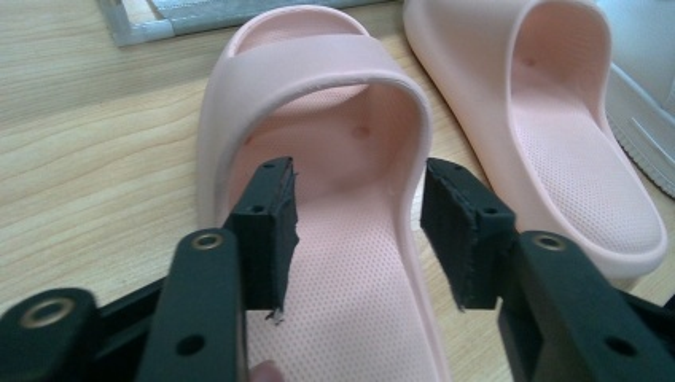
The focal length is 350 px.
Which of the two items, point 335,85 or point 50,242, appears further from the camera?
point 50,242

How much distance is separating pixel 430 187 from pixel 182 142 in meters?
0.145

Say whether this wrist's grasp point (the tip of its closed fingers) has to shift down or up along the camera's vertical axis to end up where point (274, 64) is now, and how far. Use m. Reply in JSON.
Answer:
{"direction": "up", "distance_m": 0.052}

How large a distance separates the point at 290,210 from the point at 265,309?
0.027 metres

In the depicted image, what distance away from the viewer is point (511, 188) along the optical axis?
19.9 cm

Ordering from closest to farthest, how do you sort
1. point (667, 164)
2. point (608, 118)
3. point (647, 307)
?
point (647, 307), point (667, 164), point (608, 118)

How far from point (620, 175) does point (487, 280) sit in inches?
7.15

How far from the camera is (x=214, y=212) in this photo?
0.117 metres

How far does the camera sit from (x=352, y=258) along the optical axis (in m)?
0.153

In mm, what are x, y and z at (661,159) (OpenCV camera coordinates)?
(229, -22, 243)

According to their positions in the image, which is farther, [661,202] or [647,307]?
[661,202]

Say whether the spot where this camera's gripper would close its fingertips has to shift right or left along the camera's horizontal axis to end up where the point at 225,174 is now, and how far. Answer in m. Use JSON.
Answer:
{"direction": "left", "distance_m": 0.045}

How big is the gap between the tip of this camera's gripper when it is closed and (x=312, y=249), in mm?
54

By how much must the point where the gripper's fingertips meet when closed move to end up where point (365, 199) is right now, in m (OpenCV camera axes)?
(0.004, 0.002, 0.058)

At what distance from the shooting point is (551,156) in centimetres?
20.0

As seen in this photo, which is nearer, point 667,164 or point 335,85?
point 335,85

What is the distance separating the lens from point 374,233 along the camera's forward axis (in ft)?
0.523

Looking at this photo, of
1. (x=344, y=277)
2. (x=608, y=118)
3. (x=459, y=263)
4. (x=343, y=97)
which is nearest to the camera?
(x=459, y=263)

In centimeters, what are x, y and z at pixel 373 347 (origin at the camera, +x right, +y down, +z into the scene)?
(1.4, 6.1, 13.4)

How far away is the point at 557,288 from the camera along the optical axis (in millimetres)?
60

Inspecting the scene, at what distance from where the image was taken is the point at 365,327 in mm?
137

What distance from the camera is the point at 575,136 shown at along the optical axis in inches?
8.54

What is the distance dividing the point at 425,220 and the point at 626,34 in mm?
269

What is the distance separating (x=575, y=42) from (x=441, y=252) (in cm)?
21.9

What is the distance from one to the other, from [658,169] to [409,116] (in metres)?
0.224

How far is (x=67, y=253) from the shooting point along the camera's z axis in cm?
14.9

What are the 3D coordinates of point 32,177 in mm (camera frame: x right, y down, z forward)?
(-146, -7, 164)
